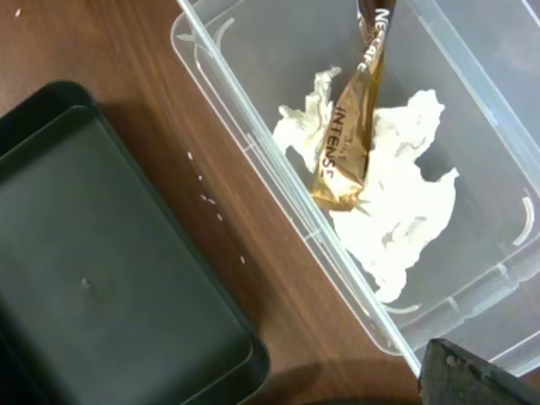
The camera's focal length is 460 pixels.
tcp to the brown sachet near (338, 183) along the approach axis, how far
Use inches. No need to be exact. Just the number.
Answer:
9
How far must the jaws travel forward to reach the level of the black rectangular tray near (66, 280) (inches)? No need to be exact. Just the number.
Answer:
9
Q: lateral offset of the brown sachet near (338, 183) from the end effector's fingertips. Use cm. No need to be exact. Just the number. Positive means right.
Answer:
10
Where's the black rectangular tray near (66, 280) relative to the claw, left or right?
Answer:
left
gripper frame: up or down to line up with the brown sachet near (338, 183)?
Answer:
down
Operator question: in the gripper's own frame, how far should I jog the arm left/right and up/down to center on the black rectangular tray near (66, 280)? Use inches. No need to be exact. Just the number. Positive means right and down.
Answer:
(-4, 6)
